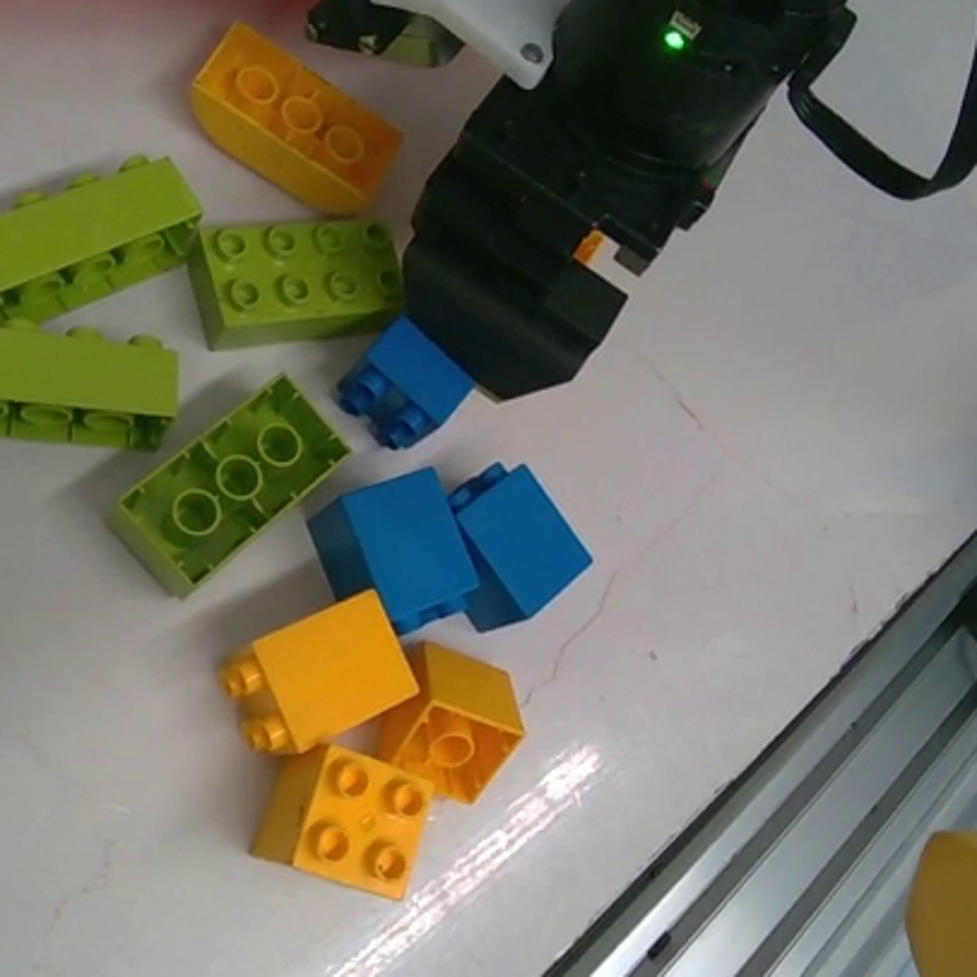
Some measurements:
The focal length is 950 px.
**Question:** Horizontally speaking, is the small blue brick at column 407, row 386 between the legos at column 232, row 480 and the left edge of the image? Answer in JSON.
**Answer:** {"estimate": "no"}

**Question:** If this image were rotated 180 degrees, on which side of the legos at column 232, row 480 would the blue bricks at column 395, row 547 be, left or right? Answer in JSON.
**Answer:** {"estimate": "left"}

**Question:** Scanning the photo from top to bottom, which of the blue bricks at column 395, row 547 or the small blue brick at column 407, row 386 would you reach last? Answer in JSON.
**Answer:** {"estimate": "the blue bricks"}

